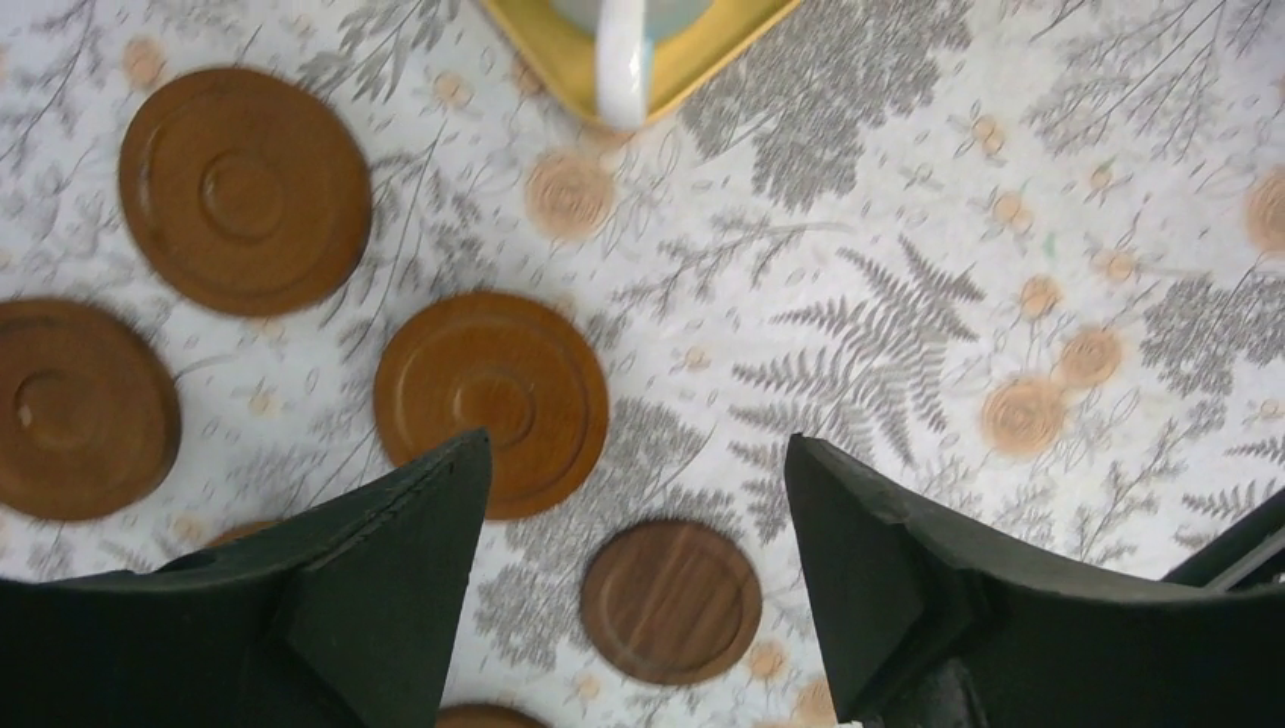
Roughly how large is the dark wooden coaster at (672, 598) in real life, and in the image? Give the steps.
Physical span ≈ 8.8 cm
Opposite edges: (582, 602), (759, 602)
Apparent span = 759 - 582 = 177 px
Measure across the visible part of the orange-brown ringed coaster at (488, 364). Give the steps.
Physical span ≈ 10.8 cm
Opposite edges: (393, 340), (597, 459)
Apparent span = sqrt((597 - 393)^2 + (459 - 340)^2) = 236 px
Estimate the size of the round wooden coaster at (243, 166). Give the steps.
Physical span ≈ 11.2 cm
Opposite edges: (120, 191), (370, 191)
Apparent span = 370 - 120 = 250 px
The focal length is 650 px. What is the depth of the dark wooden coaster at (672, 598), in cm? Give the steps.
Distance from the camera = focal length * physical span / apparent span = 650 * 8.8 / 177 = 32.3 cm
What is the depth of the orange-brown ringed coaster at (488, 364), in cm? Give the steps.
Distance from the camera = focal length * physical span / apparent span = 650 * 10.8 / 236 = 29.7 cm
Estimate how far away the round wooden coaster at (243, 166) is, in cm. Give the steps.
Distance from the camera = focal length * physical span / apparent span = 650 * 11.2 / 250 = 29.1 cm
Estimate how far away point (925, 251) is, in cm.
29.7
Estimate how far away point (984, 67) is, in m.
0.28
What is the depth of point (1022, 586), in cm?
6.4
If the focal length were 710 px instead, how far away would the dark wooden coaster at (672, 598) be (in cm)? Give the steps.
Distance from the camera = focal length * physical span / apparent span = 710 * 8.8 / 177 = 35.3 cm
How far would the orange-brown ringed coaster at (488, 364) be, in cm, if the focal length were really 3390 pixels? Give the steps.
Distance from the camera = focal length * physical span / apparent span = 3390 * 10.8 / 236 = 155.1 cm
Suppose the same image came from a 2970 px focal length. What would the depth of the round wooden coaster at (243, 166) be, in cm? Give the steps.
Distance from the camera = focal length * physical span / apparent span = 2970 * 11.2 / 250 = 133.1 cm
